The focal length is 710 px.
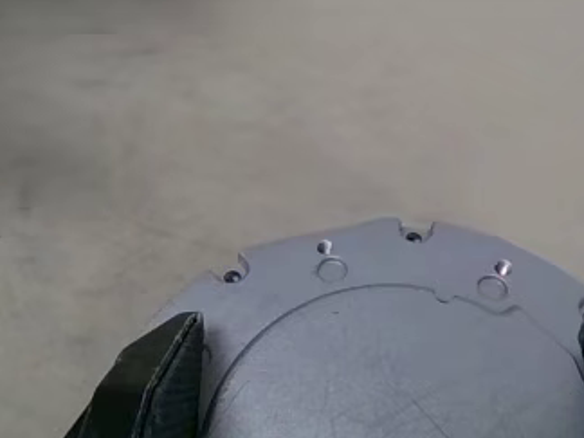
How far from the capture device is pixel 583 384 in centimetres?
9.3

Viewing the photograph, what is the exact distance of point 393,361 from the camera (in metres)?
0.10

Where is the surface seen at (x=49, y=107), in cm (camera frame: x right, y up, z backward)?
(-5.4, 2.5, -16.2)

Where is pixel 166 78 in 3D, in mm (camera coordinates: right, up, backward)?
(-29, 33, -169)

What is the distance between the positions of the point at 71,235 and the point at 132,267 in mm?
15

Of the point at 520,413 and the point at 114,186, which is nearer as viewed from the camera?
the point at 520,413

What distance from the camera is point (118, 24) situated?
6.99 inches

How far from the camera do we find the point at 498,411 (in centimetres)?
9.0

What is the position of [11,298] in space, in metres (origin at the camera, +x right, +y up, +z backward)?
(-0.052, -0.015, -0.134)

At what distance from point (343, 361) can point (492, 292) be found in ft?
0.08

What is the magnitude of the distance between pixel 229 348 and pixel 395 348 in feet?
0.08

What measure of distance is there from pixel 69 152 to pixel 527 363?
0.11 metres

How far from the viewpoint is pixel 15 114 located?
161 mm

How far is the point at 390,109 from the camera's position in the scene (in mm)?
167

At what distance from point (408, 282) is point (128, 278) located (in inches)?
2.34

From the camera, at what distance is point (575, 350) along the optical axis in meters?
0.10

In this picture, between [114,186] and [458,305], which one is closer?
[458,305]

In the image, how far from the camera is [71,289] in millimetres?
136

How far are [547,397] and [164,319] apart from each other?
5.7 centimetres

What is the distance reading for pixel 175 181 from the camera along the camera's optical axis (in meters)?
0.15
